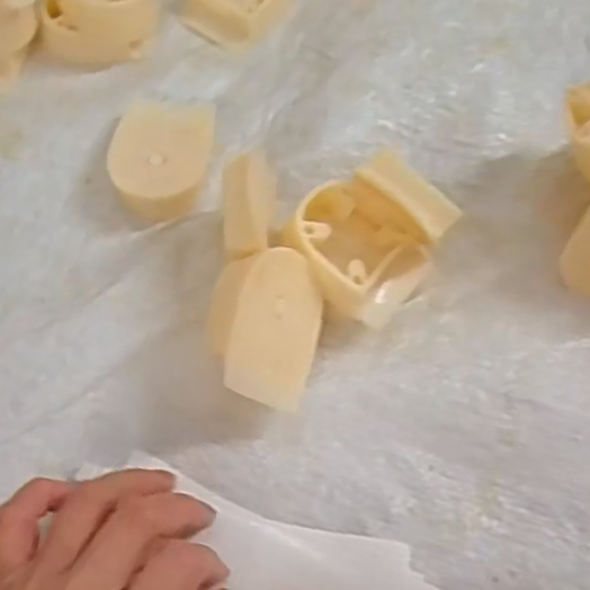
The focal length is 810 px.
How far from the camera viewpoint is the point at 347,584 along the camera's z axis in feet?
1.07

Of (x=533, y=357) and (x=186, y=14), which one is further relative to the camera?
(x=186, y=14)

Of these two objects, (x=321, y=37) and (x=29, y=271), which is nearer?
(x=29, y=271)

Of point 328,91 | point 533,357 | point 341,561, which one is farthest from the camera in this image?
point 328,91

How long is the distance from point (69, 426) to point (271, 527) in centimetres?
9.7

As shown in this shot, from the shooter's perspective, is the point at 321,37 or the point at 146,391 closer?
the point at 146,391

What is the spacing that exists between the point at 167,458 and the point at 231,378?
2.31 inches

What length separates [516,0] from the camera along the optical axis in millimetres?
453

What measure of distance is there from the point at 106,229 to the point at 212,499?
144mm

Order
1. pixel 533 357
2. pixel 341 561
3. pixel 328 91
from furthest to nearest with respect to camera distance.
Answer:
pixel 328 91, pixel 533 357, pixel 341 561

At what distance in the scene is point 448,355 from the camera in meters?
0.37

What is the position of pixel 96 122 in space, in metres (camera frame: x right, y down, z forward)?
(-0.106, -0.092, 0.422)

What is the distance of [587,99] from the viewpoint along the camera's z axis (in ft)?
1.22

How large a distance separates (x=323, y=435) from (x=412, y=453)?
0.04 metres

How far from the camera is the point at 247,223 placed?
1.113 ft

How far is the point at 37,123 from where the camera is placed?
1.371ft

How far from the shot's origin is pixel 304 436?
355 millimetres

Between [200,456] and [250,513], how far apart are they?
0.109ft

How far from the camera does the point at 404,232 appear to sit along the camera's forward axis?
0.36 m

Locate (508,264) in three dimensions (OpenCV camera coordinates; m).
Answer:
(0.102, -0.015, 0.399)

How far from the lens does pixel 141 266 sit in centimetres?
38.3

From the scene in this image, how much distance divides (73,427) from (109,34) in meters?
0.21

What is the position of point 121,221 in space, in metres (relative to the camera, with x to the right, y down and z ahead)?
(-0.087, -0.037, 0.398)
